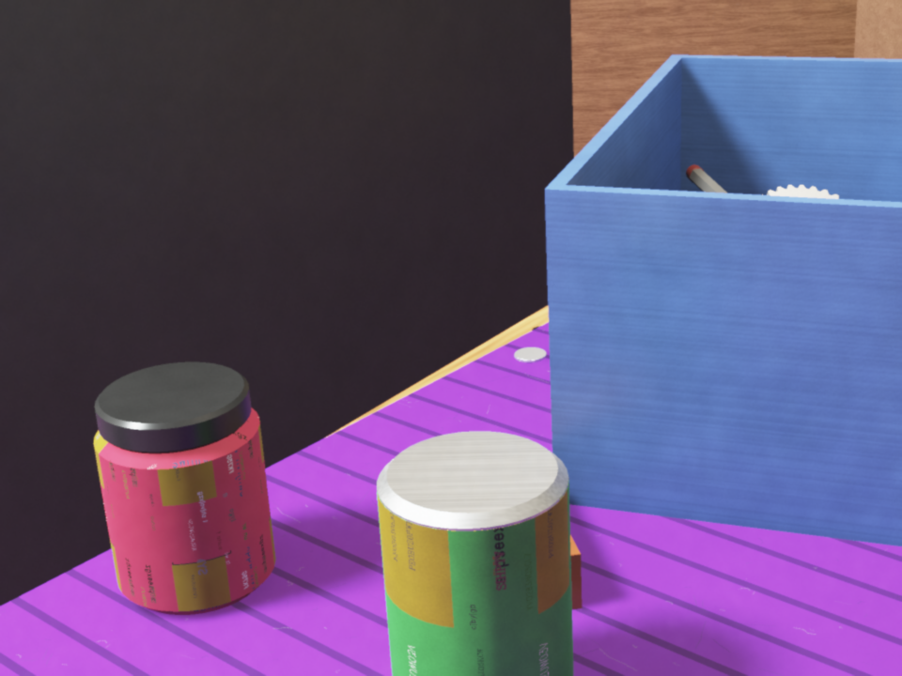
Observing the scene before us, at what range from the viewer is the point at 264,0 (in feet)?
3.51

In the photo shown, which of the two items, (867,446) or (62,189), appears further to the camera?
(62,189)

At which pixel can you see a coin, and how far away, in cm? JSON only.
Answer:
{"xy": [530, 355], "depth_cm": 91.1}

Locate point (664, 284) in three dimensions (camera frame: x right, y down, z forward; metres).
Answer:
(0.101, -0.025, 0.672)

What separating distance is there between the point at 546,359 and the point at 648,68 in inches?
112.14

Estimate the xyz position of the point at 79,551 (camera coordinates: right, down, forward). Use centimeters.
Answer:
(-26.9, 15.5, 102.9)

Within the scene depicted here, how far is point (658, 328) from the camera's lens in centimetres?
68.2

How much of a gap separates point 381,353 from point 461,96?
246 mm

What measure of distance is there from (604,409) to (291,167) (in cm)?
49.9

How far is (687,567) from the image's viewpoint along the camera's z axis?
67.6 centimetres

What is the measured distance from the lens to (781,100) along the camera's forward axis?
912mm

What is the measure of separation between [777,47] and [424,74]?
8.355ft

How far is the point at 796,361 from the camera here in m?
0.67

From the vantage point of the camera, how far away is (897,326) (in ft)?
2.11

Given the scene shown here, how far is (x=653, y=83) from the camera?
2.827 ft

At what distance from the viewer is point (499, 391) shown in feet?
2.85

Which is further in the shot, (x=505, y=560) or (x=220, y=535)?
(x=220, y=535)

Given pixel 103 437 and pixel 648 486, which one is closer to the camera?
pixel 103 437
